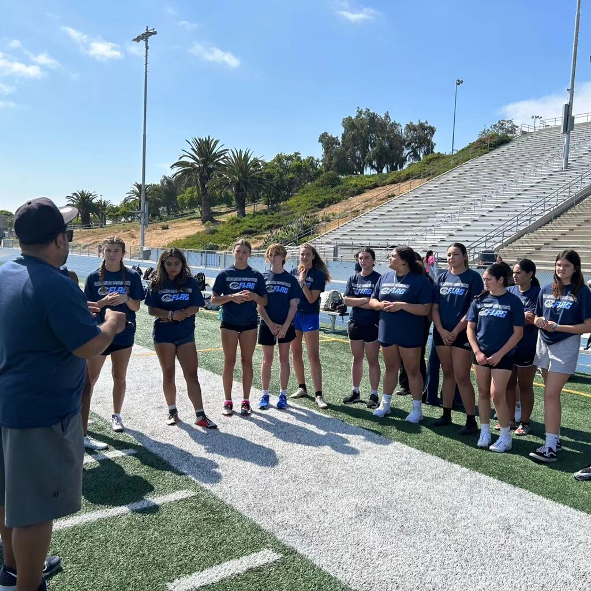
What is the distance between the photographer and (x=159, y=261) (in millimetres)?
4992

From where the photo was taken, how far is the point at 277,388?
260 inches

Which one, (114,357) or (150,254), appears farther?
(150,254)

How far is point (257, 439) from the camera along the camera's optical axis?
188 inches

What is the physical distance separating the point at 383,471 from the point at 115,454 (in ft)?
7.48

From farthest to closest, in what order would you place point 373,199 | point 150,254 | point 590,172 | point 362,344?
point 373,199, point 150,254, point 590,172, point 362,344

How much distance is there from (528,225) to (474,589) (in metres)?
21.0

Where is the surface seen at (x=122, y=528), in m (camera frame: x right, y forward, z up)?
(-1.09, 3.17, -1.47)

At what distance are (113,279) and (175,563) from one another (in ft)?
8.95

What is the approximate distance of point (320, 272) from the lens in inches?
240

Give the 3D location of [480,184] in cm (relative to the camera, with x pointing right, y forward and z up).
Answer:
(1142, 3112, 686)

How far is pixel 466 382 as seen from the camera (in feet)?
16.5

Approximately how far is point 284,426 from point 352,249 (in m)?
19.2

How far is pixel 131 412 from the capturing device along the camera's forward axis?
17.8ft

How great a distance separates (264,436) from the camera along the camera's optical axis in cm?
486

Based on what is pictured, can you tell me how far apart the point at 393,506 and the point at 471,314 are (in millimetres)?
2021

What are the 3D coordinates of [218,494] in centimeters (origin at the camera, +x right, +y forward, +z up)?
(-55, 362, -143)

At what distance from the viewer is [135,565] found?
280 cm

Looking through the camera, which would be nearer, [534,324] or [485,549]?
[485,549]

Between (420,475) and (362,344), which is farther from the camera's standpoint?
(362,344)

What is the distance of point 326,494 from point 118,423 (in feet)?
7.67

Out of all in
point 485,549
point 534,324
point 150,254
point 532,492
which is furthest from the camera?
point 150,254

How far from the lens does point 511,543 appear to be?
308cm
